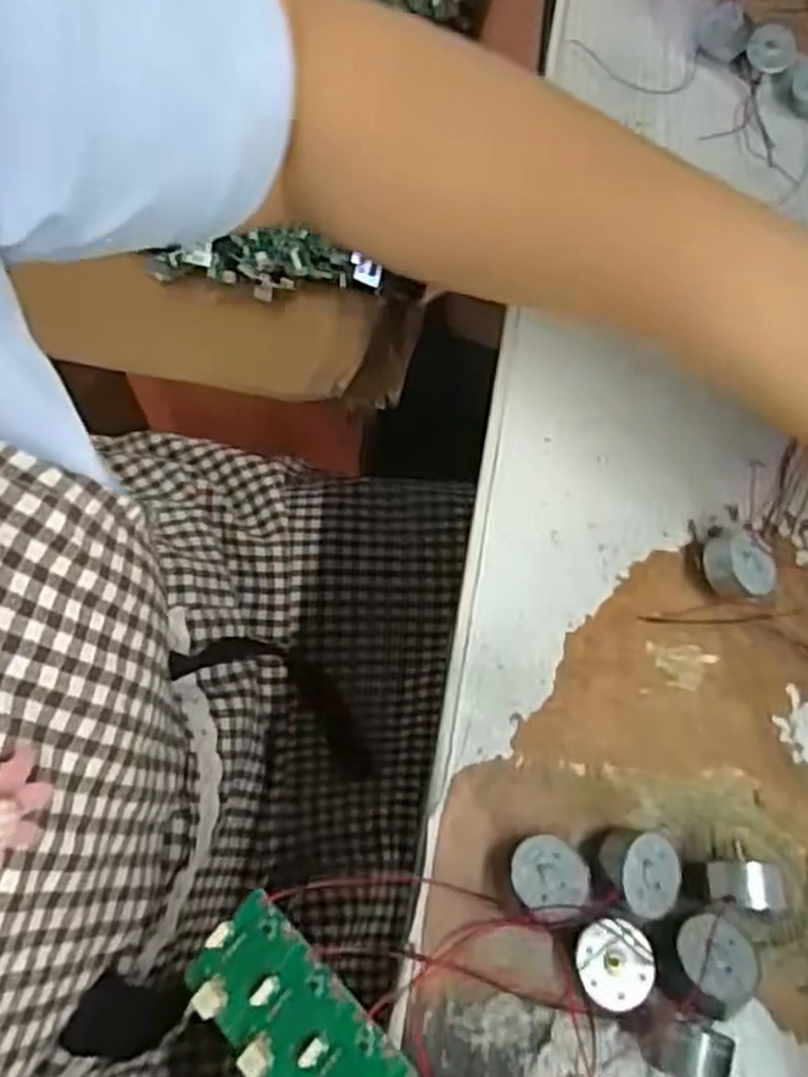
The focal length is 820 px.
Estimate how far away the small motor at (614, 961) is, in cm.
24.2
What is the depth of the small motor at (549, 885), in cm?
24.7
